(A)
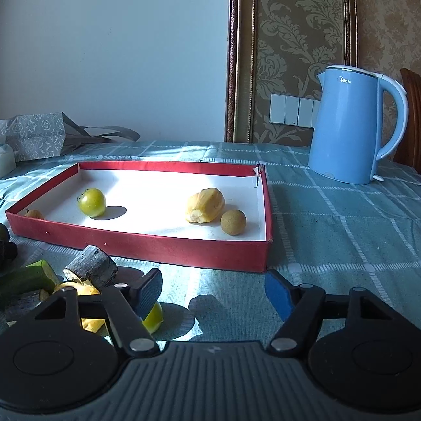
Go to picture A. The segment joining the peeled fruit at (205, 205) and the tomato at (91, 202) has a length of 13.6 centimetres.
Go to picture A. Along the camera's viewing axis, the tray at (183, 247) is 20.0 centimetres out.
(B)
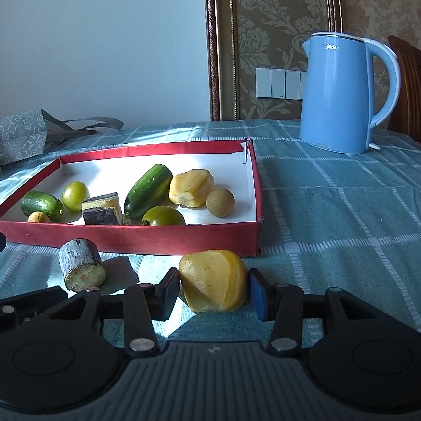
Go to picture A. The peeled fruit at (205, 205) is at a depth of 26.8 centimetres.
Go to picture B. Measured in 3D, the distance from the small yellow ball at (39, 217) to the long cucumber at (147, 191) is 12.1 centimetres.
